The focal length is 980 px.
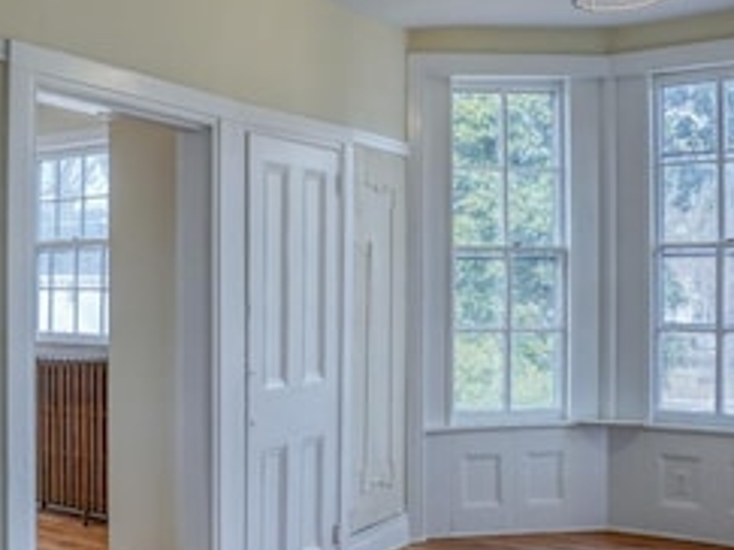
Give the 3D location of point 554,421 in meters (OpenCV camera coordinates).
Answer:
(1.01, 0.82, 5.70)

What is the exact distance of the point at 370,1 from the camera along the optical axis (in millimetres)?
4826

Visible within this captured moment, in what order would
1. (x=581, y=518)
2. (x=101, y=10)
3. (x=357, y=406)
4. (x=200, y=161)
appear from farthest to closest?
(x=581, y=518) > (x=357, y=406) > (x=200, y=161) > (x=101, y=10)

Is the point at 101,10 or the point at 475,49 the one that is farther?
the point at 475,49

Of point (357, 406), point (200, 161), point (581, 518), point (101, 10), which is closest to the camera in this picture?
point (101, 10)

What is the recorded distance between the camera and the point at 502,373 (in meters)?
5.63

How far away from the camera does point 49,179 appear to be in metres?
6.38

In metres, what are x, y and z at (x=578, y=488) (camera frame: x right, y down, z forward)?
(1.15, 1.20, 5.75)

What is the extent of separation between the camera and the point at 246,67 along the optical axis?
411 cm

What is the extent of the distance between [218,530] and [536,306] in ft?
8.24

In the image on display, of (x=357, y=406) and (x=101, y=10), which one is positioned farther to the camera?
(x=357, y=406)

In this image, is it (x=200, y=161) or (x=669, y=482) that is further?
(x=669, y=482)

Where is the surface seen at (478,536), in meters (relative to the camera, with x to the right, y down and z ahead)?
(0.58, 1.44, 5.51)

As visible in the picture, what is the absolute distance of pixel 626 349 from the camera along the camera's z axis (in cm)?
571

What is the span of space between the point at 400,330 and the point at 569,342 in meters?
1.03

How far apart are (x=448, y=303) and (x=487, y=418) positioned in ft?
2.21

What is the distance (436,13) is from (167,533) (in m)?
2.91

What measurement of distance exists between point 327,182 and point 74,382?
2190 millimetres

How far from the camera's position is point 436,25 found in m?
5.42

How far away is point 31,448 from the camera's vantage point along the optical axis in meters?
3.05

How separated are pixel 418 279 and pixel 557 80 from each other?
1.38 meters

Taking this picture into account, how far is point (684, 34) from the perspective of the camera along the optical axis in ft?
18.3

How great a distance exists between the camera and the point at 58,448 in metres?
5.82
